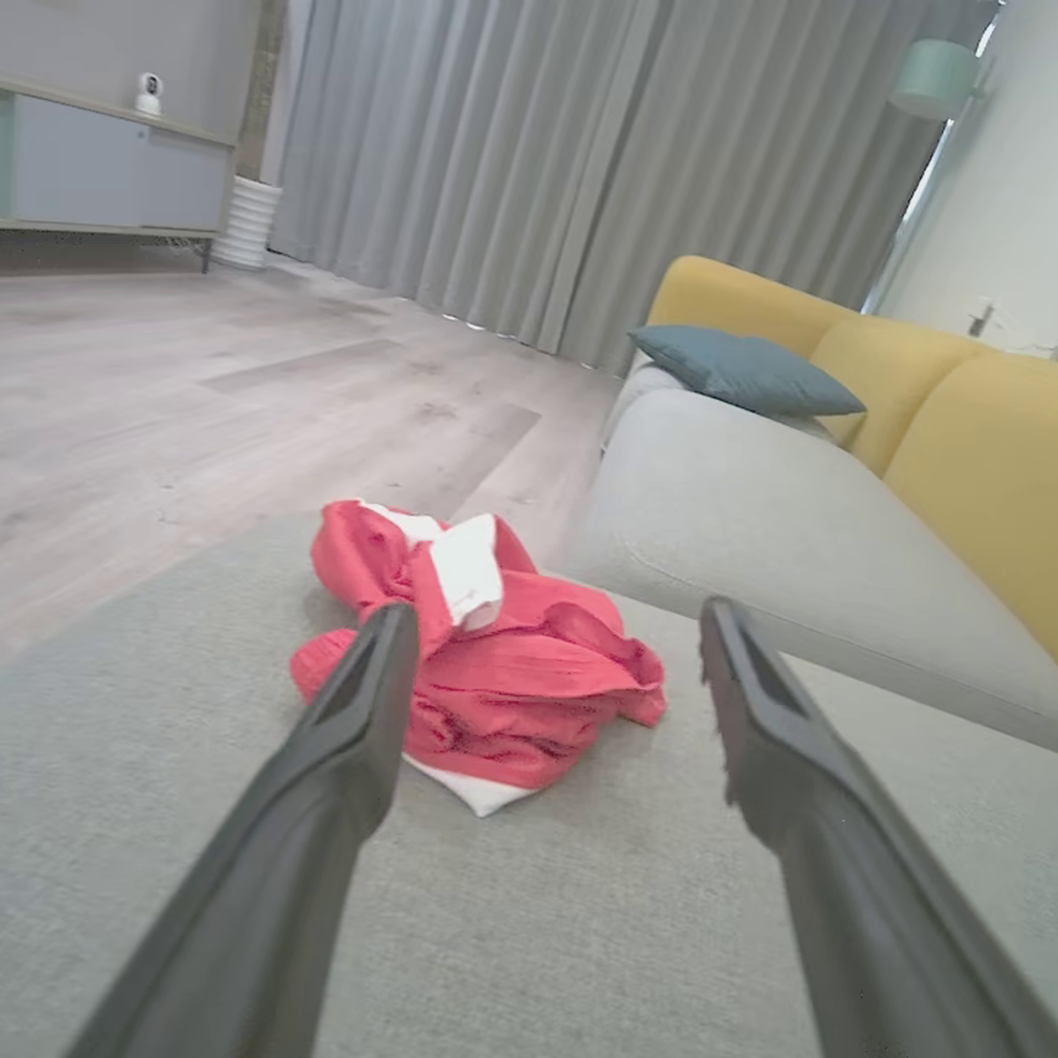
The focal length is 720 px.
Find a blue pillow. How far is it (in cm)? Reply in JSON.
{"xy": [747, 372], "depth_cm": 172.5}
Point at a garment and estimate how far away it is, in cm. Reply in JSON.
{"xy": [531, 666], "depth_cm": 30.3}
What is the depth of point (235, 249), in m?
3.056
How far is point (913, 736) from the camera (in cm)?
45.9
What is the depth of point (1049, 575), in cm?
95.3
